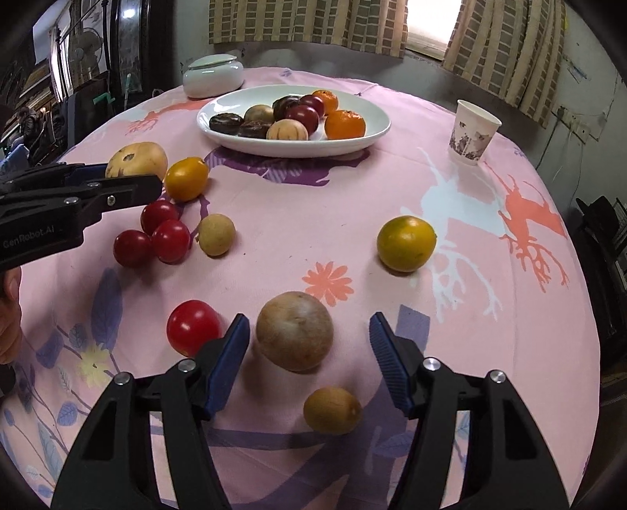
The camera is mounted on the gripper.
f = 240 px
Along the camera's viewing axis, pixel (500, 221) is 8 in out.
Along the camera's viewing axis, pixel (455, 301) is 6 in out.
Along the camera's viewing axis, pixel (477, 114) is 9 in out.
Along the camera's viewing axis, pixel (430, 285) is 6 in out.
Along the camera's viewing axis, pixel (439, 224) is 8 in out.
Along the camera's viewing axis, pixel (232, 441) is 4 in out.
